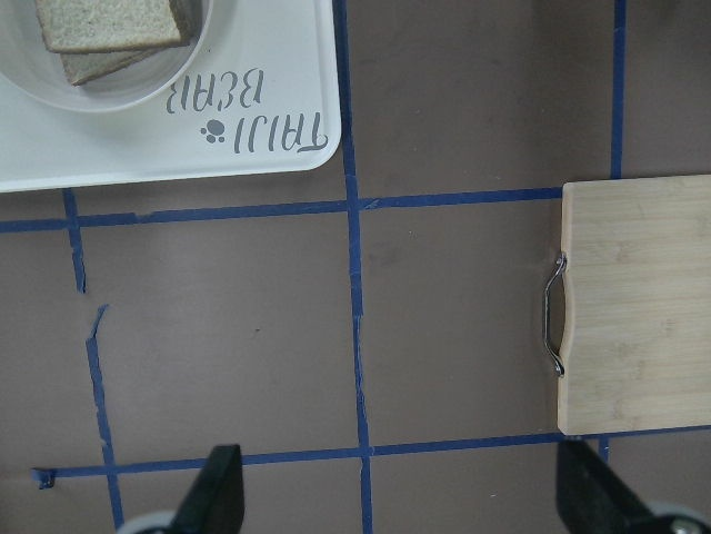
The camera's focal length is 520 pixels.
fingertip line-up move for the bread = 20.4 cm left; 21.7 cm up.
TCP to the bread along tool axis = 25.5 cm.
